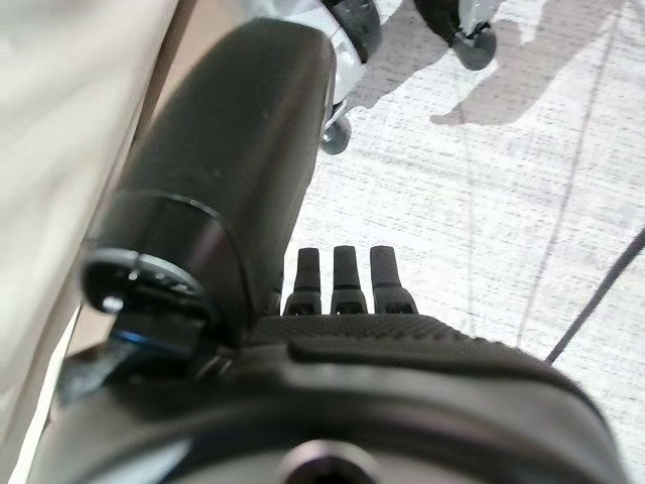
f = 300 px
Query: How much distance separates the camera from the spot at (482, 314) in meters? Reply in plain English.
Result: Relative to the camera, the spot at (482, 314) sits at a depth of 0.600 m.
Query: The spot at (575, 208) and the spot at (442, 88): distance in meters? Reply in plain English.
Result: The spot at (575, 208) and the spot at (442, 88) are 0.324 m apart.
Query: Which one is deeper in the image, the spot at (588, 300) or the spot at (18, 399)? Reply in plain English.
Result: Of the spot at (18, 399) and the spot at (588, 300), the more remote from the camera is the spot at (588, 300).
Query: Estimate depth: the spot at (424, 77). Answer in meters. Reply in plain English.
Result: From where the picture was taken, the spot at (424, 77) is about 0.570 m away.
Query: What's the range from the camera to the spot at (575, 208) in meters? Reply in plain English.
Result: Along the camera's viewing axis, the spot at (575, 208) is 0.548 m out.
Query: how far the spot at (18, 399) from the spot at (588, 300)
Answer in meters. Reply in plain English.
Result: The distance separating the spot at (18, 399) and the spot at (588, 300) is roughly 0.963 m.
